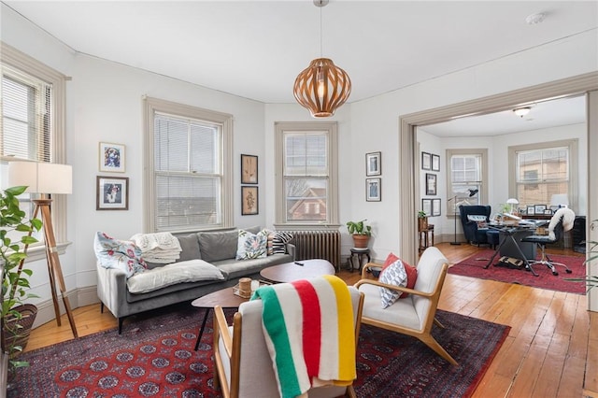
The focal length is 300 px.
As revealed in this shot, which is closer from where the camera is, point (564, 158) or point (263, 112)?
point (263, 112)

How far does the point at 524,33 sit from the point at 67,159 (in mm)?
5068

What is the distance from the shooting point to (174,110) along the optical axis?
13.8 ft

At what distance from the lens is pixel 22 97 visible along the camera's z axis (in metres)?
3.03

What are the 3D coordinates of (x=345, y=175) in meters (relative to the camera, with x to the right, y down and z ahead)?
(0.82, -0.42, 5.40)

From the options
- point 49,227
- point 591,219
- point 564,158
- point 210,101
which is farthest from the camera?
point 564,158

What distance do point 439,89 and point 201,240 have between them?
394 centimetres

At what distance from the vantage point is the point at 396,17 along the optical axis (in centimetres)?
285

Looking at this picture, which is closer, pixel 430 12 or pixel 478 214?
pixel 430 12

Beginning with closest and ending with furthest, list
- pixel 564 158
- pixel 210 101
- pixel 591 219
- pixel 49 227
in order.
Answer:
pixel 49 227 < pixel 591 219 < pixel 210 101 < pixel 564 158

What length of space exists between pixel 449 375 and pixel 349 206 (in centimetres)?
345

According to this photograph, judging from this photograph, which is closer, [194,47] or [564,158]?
[194,47]

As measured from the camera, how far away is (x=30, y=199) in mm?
3062

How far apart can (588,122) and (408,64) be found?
80.2 inches

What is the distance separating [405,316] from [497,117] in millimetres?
5548

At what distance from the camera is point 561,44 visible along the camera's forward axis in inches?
130

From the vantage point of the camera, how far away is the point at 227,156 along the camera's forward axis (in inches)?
189

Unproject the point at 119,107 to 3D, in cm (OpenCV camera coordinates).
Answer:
(-222, -113, 376)

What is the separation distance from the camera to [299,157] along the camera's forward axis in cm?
537

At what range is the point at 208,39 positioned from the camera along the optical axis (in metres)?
3.19

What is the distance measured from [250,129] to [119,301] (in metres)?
3.25

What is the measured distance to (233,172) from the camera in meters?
4.86

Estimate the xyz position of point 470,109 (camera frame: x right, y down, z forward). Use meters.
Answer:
(2.26, -1.18, 4.01)
